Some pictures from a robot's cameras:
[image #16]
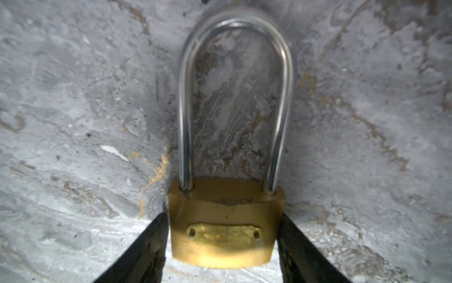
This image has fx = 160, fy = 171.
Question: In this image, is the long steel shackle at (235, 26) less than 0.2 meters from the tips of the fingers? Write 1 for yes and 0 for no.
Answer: 1

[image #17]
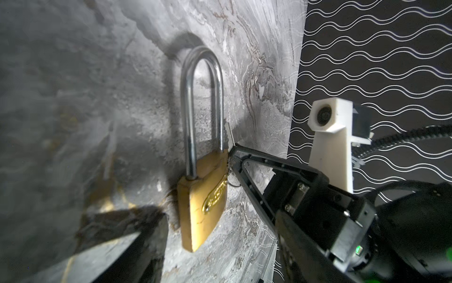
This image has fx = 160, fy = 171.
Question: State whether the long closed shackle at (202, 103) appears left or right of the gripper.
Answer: left

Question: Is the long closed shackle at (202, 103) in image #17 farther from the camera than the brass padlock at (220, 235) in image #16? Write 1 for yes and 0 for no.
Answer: 1

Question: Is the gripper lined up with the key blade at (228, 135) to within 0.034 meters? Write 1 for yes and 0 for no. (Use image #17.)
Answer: 1

